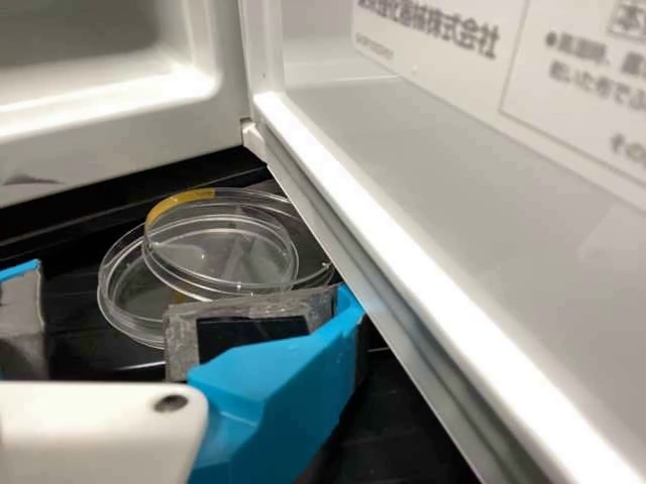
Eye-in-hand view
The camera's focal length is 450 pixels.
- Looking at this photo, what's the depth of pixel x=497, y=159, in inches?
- 3.2 in
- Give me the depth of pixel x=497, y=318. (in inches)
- 3.6 in
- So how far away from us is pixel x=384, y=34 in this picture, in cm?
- 10.8 cm
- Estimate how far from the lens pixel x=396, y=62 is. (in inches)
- 4.2 in
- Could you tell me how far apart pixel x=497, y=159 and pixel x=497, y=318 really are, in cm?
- 3.2 cm
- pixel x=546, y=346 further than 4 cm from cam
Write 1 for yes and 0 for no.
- 1
